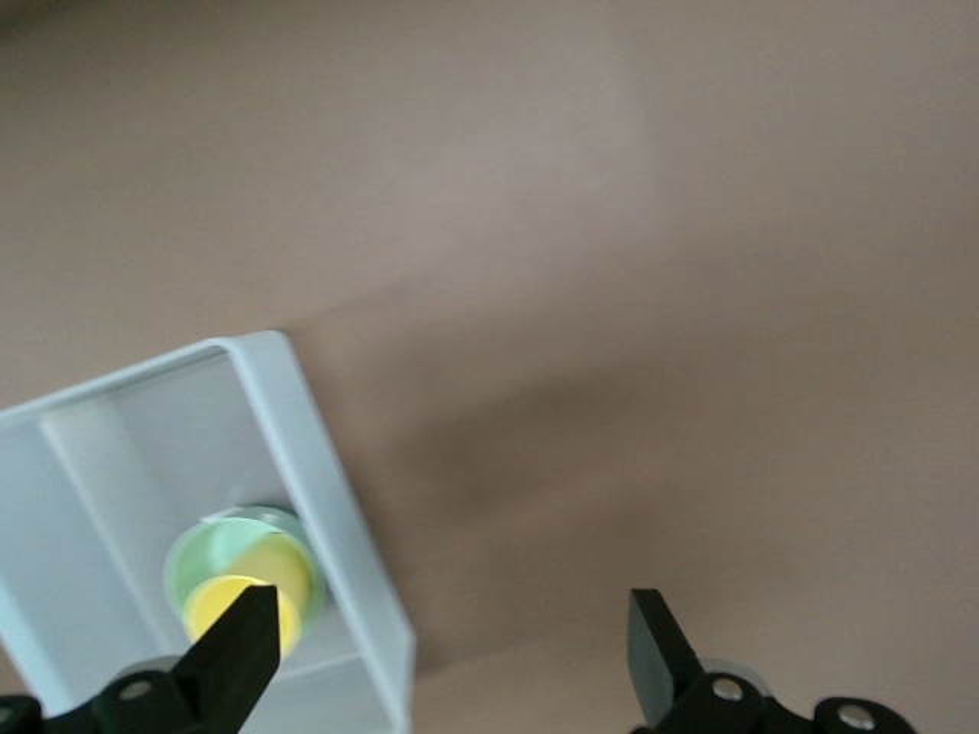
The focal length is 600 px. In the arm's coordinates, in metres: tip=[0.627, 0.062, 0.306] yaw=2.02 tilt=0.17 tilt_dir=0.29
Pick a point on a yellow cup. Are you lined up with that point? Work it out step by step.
Yellow cup: pixel (273, 558)
Where the gripper would land: (490, 353)
Offset right in the image: about -0.169 m
Offset up in the image: about -0.146 m
Image right, in the arm's axes = (cos(yaw), sin(yaw)) = (cos(2.02), sin(2.02)) = (-0.434, 0.901)
Image up, in the arm's axes = (-sin(yaw), cos(yaw)) = (-0.901, -0.434)
Move = offset right * image right + offset up * image up = -0.169 * (-0.434, 0.901) + (-0.146) * (-0.901, -0.434) = (0.205, -0.089) m
Goal = tip + move = (0.627, 0.062) + (0.205, -0.089) = (0.832, -0.027) m
Distance to move = sqrt(0.205^2 + (-0.089)^2) = 0.223 m
Lined up (within 0.02 m)? 0.223 >= 0.02, so no
